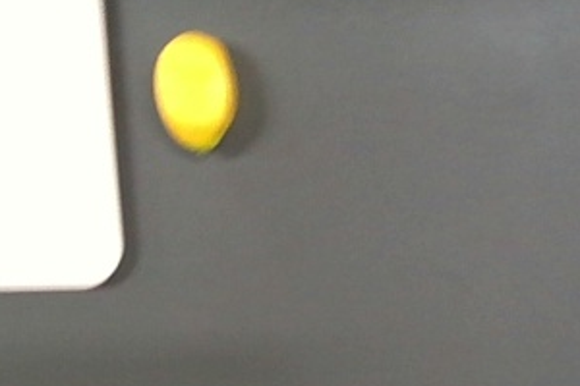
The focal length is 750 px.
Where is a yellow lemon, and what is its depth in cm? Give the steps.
Pixel: (196, 78)
Opposite edges: (195, 31), (195, 151)
Size in pixels = 151 − 31 = 120 px
Real size ≈ 8.6 cm
Depth = focal length × real size / size in pixels = 750 × 8.6 / 120 = 53.8 cm
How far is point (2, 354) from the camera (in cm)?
61.3
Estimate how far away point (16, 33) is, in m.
0.56
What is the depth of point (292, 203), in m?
0.58
